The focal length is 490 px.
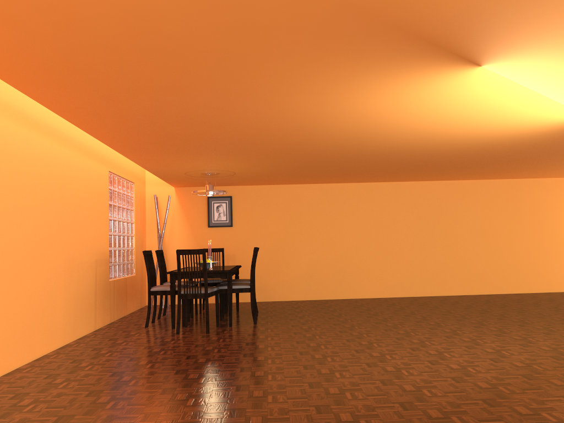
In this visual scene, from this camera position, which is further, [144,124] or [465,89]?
[144,124]

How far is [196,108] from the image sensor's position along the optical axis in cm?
318

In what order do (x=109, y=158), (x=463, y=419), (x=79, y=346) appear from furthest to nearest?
(x=109, y=158), (x=79, y=346), (x=463, y=419)

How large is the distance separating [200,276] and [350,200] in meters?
3.27

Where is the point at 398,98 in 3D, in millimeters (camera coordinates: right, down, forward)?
(737, -713, 3090)

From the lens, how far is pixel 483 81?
2.79 meters

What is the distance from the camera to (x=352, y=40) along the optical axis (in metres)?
2.18

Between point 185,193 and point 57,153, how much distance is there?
10.1 ft

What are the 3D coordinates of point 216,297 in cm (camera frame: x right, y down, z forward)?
(-67, 89, 502)

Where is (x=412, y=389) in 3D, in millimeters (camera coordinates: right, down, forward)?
(715, 978, 2680)

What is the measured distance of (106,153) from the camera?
5472 millimetres

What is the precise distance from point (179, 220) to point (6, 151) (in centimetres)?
388

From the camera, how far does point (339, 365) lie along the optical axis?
3.25 metres

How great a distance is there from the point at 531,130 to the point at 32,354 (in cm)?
436

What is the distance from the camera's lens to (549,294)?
696 cm

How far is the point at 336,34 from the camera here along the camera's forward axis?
212 cm

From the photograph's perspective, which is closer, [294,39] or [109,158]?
[294,39]

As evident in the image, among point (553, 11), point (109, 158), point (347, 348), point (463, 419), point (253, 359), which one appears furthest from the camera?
point (109, 158)

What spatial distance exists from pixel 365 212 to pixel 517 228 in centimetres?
230

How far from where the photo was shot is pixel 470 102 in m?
3.21

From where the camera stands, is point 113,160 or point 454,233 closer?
point 113,160

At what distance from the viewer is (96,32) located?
203 cm

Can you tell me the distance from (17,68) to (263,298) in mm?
5252
